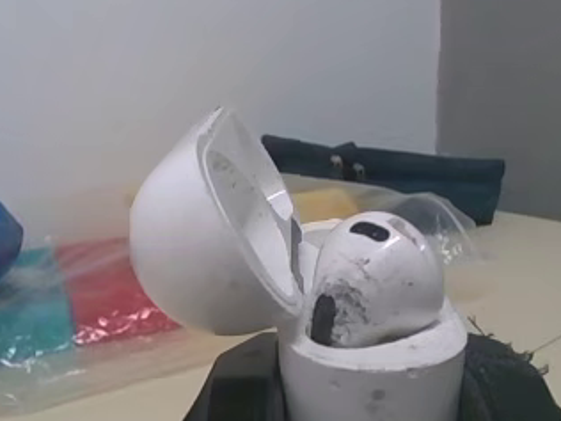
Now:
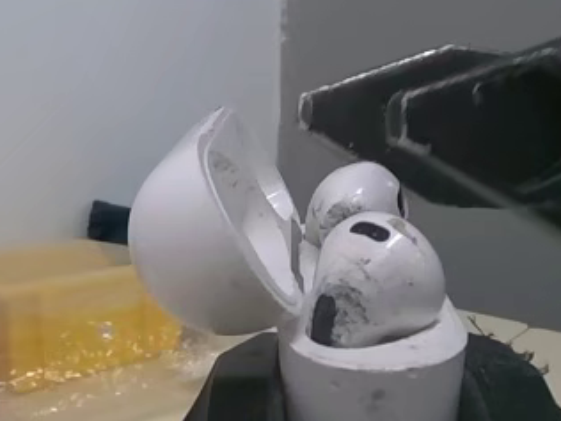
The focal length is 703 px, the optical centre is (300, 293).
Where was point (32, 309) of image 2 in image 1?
hidden
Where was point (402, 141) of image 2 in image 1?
moved
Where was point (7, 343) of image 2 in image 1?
hidden
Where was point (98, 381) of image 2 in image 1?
hidden
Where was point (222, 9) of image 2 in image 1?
out of view
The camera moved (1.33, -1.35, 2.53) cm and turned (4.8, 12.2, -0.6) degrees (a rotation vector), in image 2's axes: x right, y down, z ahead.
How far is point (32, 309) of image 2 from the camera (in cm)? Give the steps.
In image 1: hidden, so can't triangulate
Estimated depth ≈ 45.4 cm
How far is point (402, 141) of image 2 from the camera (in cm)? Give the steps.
In image 1: it moved, so can't triangulate
Estimated depth ≈ 8.6 cm
